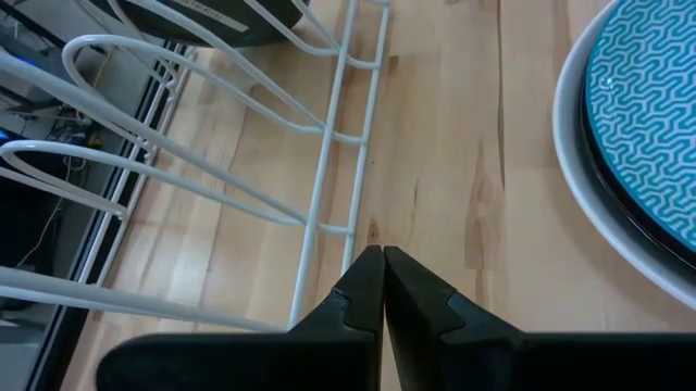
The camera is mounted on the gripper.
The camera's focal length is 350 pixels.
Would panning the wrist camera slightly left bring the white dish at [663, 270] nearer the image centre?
No
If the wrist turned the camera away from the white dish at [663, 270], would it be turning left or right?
Left
